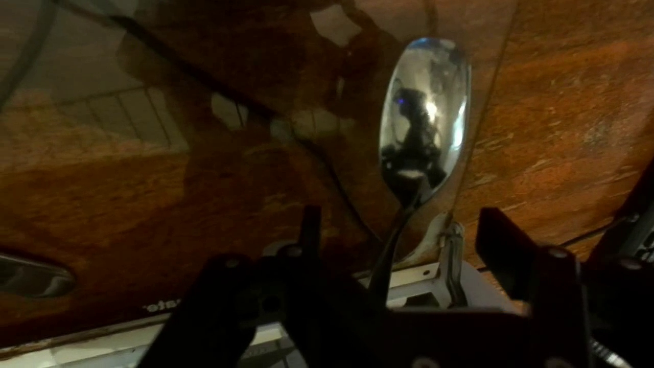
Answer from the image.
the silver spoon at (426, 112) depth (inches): 5.4
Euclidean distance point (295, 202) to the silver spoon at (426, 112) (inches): 3.6
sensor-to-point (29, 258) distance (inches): 6.7
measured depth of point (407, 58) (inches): 5.2
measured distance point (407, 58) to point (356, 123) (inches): 2.3
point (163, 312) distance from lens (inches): 7.1
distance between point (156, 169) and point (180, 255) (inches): 2.0
